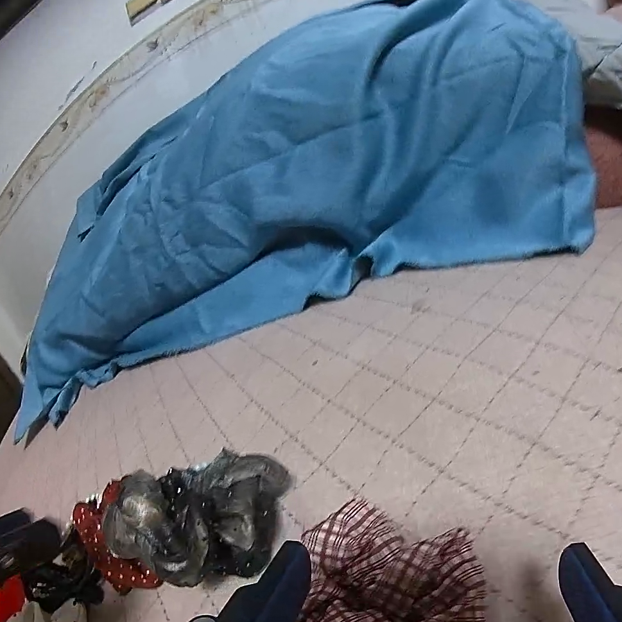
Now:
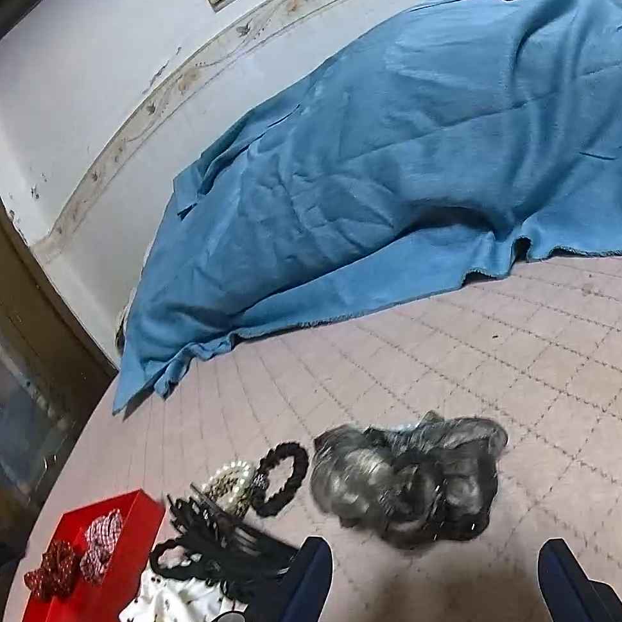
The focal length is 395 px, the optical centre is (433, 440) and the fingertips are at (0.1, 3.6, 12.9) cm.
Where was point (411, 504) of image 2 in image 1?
[183, 544]
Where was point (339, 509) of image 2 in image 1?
[120, 551]
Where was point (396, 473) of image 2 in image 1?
[170, 515]
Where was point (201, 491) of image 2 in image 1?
[67, 524]
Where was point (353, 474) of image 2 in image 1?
[129, 518]
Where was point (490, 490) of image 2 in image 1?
[264, 528]
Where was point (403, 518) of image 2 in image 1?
[171, 559]
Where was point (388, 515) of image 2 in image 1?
[153, 557]
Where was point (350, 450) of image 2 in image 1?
[131, 495]
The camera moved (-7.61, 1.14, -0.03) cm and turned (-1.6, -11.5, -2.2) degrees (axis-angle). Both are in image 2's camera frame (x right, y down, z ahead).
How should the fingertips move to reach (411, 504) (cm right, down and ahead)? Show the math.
Same point in image 1: (183, 544)
Lens distortion: too large to triangulate
Depth ≈ 16.5 cm
Right of the camera = (x - centre x) * depth / focal length = (411 - 433) * 16.5 / 395 = -0.9 cm
Down from the camera = (y - centre y) * depth / focal length = (504 - 440) * 16.5 / 395 = 2.7 cm
Offset = (right, down, depth) - fingertips = (-0.9, 2.7, 16.5) - (0.1, 3.6, 12.9) = (-1.0, -0.9, 3.6) cm
If I closed now, would that point be between the fingertips? no
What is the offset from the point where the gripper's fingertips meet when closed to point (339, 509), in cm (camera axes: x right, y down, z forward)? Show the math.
Same point in image 1: (120, 551)
Lens distortion: too large to triangulate
Depth ≈ 17.0 cm
Right of the camera ≈ -4.2 cm
Down from the camera ≈ 3.1 cm
Offset = (right, down, depth) - fingertips = (-4.2, 3.1, 17.0) - (0.1, 3.6, 12.9) = (-4.3, -0.5, 4.1) cm
If I closed now, would that point be between the fingertips? no
